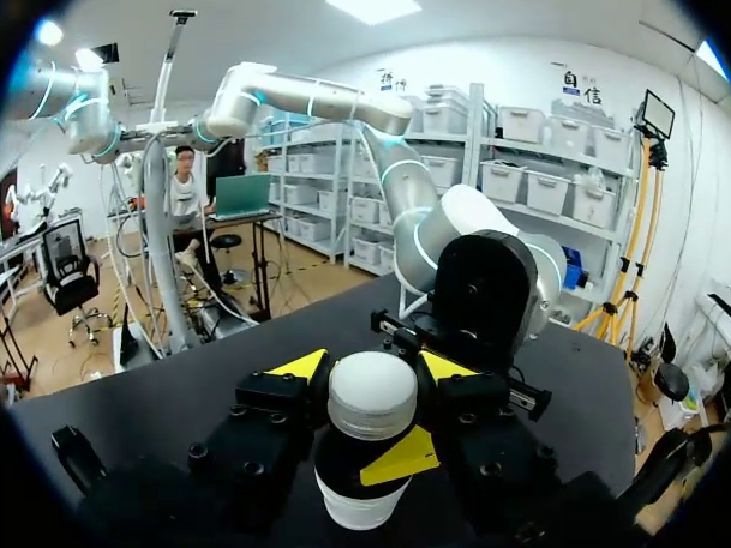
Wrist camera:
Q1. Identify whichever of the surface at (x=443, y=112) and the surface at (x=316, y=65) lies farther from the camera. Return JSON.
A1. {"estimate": "surface at (x=316, y=65)"}

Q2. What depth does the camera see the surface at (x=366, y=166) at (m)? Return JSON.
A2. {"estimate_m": 2.172}

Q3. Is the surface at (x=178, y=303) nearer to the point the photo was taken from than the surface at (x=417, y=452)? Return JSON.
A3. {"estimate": false}

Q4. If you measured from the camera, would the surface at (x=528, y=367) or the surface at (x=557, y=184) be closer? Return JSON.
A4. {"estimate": "surface at (x=528, y=367)"}

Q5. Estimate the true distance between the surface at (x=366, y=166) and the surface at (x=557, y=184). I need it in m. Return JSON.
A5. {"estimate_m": 1.619}

